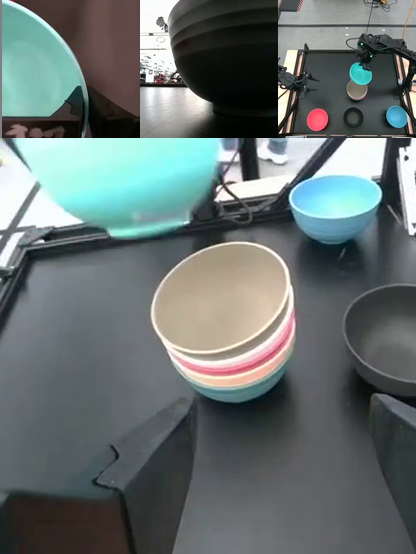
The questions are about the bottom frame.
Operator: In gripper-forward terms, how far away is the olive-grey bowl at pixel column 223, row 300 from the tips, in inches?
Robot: roughly 13.5 in
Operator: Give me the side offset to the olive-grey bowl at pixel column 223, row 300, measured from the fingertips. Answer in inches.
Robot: 1.8 in left
